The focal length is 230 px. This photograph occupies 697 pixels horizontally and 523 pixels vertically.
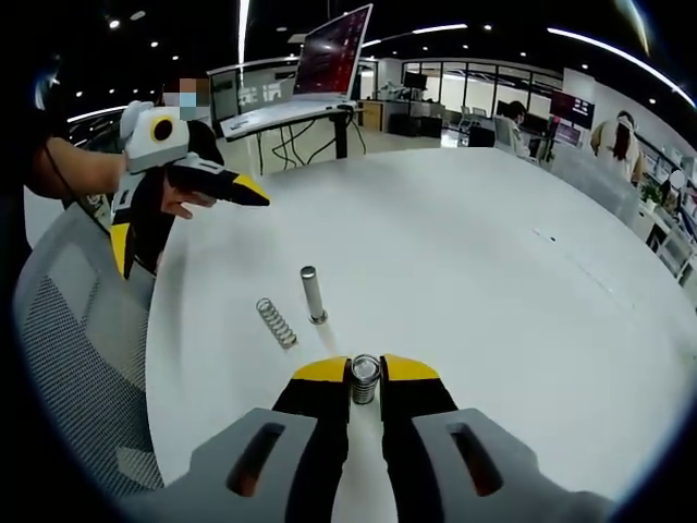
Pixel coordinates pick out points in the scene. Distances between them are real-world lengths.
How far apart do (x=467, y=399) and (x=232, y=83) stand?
621.9cm

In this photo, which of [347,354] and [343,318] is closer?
[347,354]

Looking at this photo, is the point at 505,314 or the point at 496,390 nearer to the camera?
the point at 496,390

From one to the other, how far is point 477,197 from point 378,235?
0.821ft

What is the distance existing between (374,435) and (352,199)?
33.6 cm

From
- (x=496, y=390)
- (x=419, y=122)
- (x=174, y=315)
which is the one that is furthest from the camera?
(x=419, y=122)

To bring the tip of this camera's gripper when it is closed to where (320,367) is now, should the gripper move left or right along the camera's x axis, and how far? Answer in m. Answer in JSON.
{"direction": "left", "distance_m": 0.020}

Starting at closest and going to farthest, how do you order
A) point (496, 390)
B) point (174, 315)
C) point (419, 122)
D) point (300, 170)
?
point (496, 390) → point (174, 315) → point (300, 170) → point (419, 122)

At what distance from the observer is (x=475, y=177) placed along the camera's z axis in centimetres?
49.8

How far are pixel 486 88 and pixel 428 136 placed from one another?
216.7 centimetres

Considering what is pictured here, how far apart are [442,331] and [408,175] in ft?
1.244

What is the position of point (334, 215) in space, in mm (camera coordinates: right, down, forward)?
(-34, -66, 339)

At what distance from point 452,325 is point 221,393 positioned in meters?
0.207

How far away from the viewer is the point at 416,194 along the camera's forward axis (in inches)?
15.66

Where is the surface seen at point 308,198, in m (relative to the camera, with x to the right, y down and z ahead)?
(-0.085, -0.106, 0.387)

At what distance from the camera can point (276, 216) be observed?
0.343 metres

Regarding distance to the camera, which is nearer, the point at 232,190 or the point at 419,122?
the point at 232,190

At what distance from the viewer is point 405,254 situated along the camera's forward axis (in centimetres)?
26.8

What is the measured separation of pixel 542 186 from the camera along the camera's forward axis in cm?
51.1

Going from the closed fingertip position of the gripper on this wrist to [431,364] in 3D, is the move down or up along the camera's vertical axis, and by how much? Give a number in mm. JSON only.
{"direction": "down", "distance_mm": 21}

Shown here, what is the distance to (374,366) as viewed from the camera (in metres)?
0.116

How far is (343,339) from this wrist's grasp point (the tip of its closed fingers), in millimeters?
61

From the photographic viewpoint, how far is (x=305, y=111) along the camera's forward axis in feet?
1.162

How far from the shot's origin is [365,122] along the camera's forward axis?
4456 mm

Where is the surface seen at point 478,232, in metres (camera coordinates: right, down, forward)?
(0.178, -0.039, 0.306)

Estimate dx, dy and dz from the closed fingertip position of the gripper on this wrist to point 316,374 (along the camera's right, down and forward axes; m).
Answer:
(-0.021, -0.014, -0.038)

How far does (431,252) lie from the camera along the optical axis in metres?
0.270
